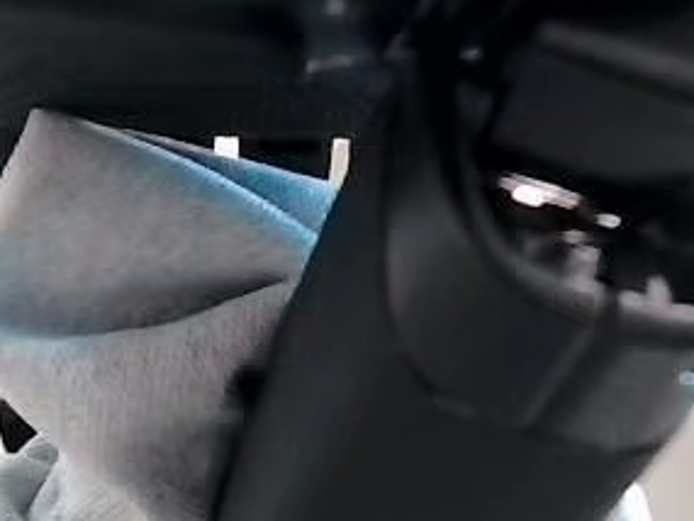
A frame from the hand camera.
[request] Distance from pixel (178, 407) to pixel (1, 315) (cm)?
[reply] That's roughly 2 centimetres.
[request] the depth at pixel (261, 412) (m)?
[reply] 0.07 metres or so.
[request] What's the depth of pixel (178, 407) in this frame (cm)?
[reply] 8 centimetres.
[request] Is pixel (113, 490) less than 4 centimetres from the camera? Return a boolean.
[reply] False
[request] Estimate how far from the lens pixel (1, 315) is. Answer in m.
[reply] Roughly 0.07 metres.
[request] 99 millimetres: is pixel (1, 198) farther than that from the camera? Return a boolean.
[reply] False
